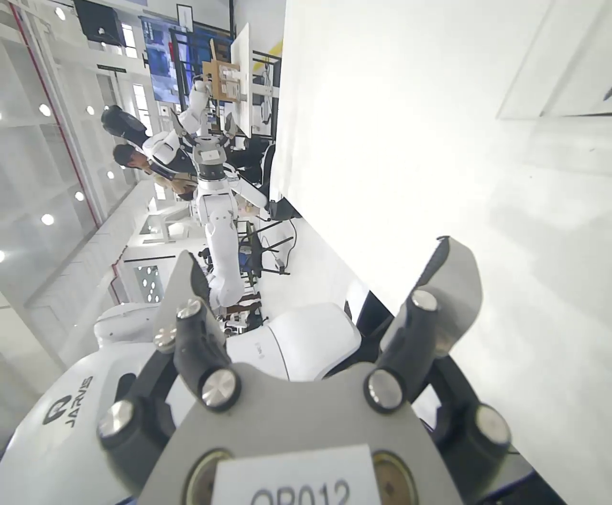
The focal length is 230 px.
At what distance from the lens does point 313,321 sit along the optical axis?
523 mm

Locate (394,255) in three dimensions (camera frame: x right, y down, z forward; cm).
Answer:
(10.7, 1.9, 27.5)

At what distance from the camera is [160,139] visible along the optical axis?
1.48 m

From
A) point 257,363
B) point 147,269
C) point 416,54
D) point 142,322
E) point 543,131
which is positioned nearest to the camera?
point 543,131

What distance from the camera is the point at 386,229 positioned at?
28.4 centimetres

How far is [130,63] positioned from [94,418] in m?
6.35

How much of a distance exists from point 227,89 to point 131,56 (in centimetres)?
465.8

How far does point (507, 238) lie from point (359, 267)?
0.632 ft

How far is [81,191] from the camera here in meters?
4.25

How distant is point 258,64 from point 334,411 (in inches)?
137.38

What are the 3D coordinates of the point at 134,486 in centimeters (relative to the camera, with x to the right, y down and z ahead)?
(-4.4, 6.1, 5.2)

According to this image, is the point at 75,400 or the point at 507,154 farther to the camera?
the point at 75,400

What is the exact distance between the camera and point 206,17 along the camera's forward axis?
3844 millimetres

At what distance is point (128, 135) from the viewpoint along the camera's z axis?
1.50 metres

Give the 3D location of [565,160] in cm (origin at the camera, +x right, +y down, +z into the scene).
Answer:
(16.4, -5.1, 13.9)

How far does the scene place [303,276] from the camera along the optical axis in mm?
2398

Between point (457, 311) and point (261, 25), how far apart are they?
12.937 ft

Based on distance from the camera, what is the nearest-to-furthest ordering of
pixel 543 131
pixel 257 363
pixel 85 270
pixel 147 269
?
pixel 543 131
pixel 257 363
pixel 85 270
pixel 147 269

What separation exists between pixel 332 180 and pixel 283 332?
356 mm

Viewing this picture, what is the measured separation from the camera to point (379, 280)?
0.992 feet

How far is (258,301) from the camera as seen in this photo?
4579 mm

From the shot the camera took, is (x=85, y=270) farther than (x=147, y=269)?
No

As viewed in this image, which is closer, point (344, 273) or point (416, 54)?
point (416, 54)
